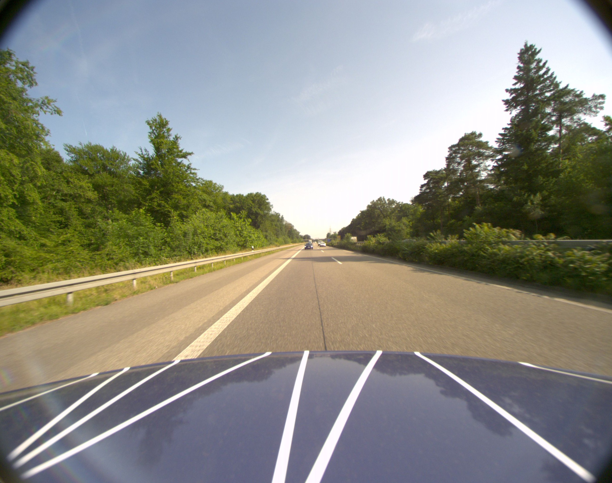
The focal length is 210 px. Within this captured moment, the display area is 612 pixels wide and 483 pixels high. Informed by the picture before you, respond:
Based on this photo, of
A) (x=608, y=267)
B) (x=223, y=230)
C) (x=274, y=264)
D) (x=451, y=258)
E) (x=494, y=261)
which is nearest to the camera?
(x=608, y=267)

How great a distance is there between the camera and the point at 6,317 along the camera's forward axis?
14.4 ft

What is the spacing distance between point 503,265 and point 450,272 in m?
2.58

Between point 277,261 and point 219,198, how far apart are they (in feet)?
153

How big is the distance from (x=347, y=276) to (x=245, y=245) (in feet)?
75.6

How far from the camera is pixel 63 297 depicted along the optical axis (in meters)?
5.13

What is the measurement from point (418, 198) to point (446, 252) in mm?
51990

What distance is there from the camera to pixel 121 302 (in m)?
6.38

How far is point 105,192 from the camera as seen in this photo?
4137 cm

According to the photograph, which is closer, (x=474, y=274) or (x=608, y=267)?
(x=608, y=267)

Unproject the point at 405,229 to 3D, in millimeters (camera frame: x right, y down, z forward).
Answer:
(33341, -4895, 73300)

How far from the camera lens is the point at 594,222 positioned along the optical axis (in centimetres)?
2372

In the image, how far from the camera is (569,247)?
6385mm

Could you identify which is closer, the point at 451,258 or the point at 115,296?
the point at 115,296

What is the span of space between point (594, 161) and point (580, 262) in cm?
2997

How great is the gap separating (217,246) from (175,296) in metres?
13.6

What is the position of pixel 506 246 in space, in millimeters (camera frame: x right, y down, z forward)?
(7895, 89, 8506)

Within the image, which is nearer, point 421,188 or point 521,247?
point 521,247

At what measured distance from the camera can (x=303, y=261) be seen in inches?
727

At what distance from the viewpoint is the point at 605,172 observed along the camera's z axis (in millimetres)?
22488

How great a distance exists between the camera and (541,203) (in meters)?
30.9

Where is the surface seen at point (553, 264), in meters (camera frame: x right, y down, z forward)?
(7.42, 0.63, 6.47)

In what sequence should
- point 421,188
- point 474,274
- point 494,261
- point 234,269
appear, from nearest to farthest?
1. point 494,261
2. point 474,274
3. point 234,269
4. point 421,188
